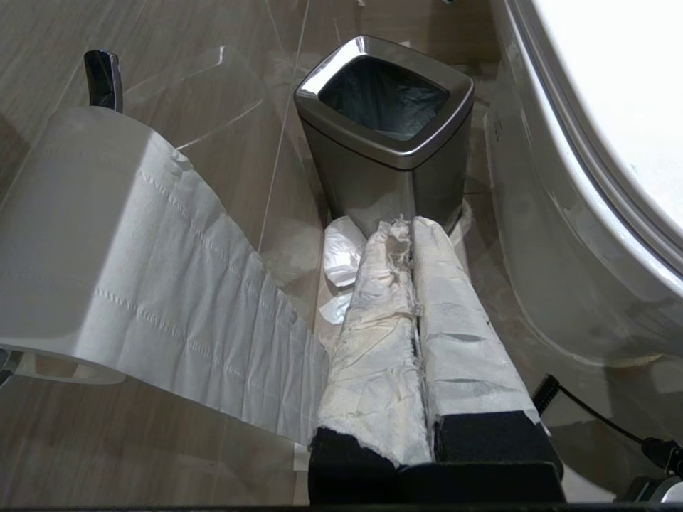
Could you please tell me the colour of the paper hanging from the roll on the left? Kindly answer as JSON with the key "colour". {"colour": "white"}
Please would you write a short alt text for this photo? A gripper with paper-wrapped fingers reaches down in a bathroom, with a hanging toilet roll and a metallic bin nearby.
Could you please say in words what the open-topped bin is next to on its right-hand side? The bin is next to a glossy, rounded white fixture on its right.
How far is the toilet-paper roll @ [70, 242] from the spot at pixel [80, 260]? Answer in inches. about 0.3 inches
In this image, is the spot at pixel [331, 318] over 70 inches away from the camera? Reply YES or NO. NO
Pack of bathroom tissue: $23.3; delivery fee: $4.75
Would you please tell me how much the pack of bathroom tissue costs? The pack of bathroom tissue costs $23.3.
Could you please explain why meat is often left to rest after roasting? Resting lets the juices settle back through the meat, so less is lost when it is carved.
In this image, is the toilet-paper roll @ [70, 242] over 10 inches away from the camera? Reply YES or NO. NO
